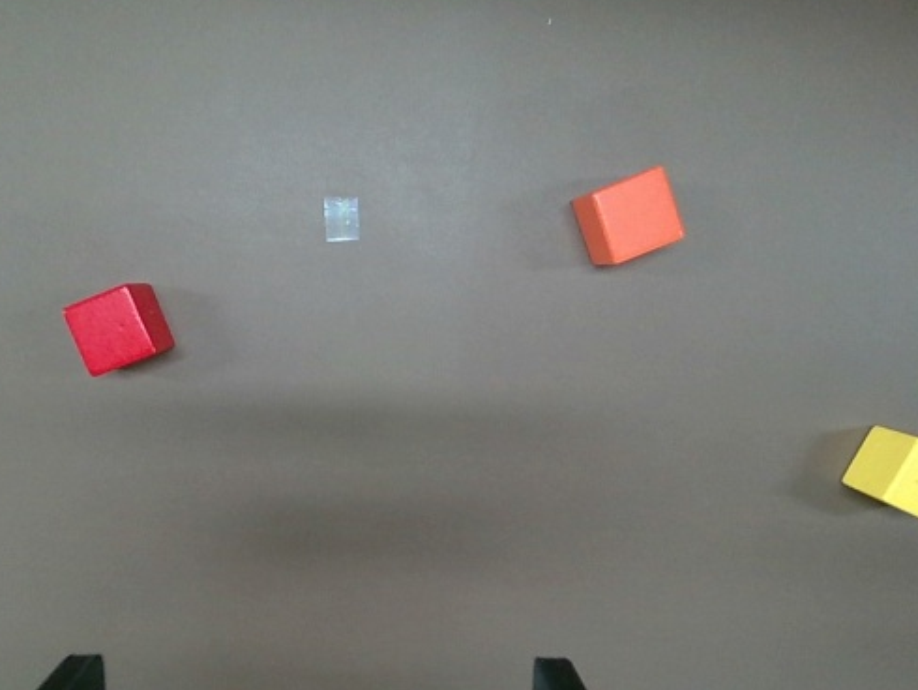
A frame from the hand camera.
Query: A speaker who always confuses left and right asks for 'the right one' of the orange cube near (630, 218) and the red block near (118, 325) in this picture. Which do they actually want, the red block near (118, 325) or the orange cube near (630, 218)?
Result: the red block
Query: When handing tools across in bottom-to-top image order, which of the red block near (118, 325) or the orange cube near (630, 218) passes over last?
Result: the orange cube
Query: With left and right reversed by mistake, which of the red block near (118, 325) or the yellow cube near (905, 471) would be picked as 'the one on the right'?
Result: the red block
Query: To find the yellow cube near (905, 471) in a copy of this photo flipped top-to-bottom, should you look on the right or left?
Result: right
